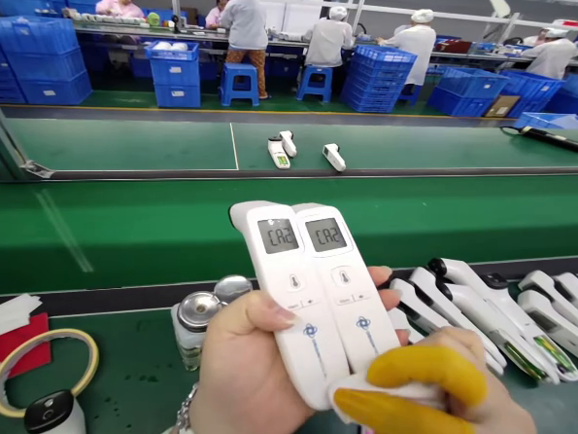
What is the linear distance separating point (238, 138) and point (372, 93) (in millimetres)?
2771

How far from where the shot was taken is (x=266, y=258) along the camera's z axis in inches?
7.54

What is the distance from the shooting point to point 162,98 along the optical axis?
8.152ft

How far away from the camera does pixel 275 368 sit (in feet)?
0.618

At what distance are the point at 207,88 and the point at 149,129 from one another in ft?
9.255

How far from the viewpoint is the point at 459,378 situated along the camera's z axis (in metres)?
0.161

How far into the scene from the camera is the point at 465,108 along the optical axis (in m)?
3.434

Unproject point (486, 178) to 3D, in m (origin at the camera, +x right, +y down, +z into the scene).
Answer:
(0.476, -0.128, 0.760)

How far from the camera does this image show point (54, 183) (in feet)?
2.031

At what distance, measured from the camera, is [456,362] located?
163 millimetres

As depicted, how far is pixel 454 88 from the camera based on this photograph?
10.731ft

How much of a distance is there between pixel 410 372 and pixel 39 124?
1.147 metres

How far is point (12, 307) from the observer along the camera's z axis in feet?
1.243

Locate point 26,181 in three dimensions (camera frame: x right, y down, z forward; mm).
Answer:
(-539, -92, 579)

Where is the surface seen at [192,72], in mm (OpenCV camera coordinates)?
(-893, -1745, 2464)
